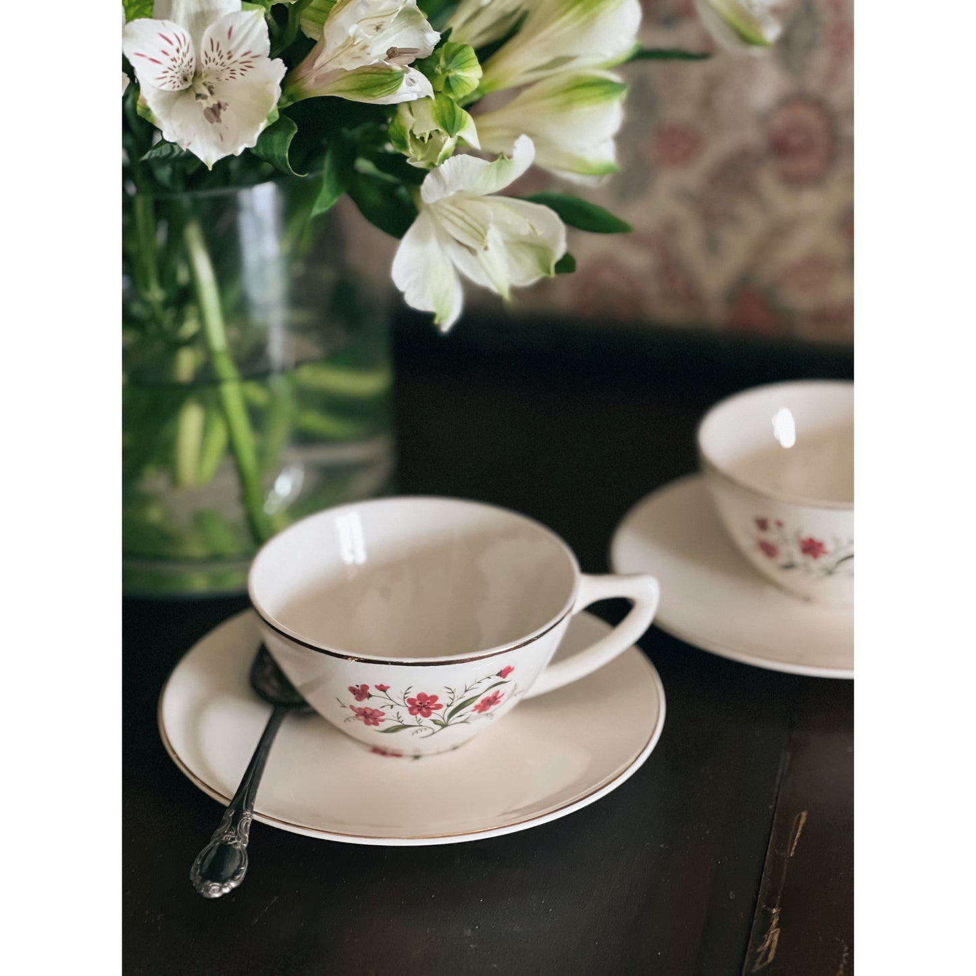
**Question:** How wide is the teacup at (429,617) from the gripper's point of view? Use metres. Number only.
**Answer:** 0.087

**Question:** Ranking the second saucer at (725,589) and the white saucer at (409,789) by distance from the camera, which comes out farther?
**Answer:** second saucer

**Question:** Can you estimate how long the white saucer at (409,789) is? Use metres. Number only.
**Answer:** 0.154

